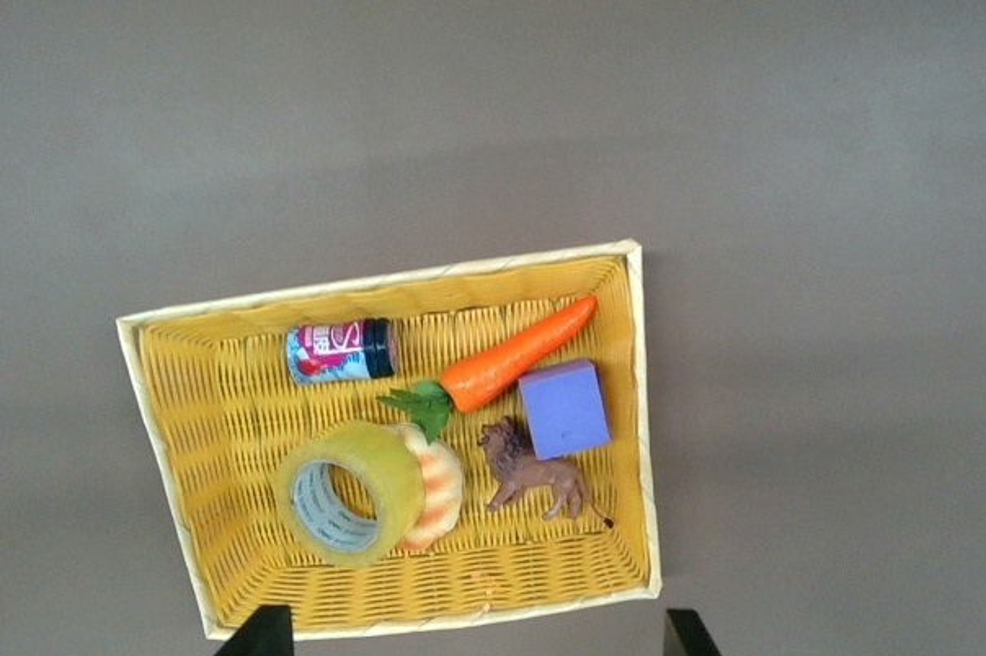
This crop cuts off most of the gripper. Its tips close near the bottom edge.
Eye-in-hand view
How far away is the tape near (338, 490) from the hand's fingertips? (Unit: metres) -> Approx. 0.429 m.
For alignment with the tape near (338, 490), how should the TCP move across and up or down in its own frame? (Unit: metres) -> Left: 0.153 m, down: 0.072 m.
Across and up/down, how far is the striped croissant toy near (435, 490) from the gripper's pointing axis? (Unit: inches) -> Left: 2.4 in, down: 2.4 in.
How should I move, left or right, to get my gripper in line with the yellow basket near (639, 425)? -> Right.
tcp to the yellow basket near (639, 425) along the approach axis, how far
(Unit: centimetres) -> Approx. 32.6 cm.
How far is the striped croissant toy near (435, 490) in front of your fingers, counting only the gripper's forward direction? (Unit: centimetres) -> Approx. 35.8 cm.
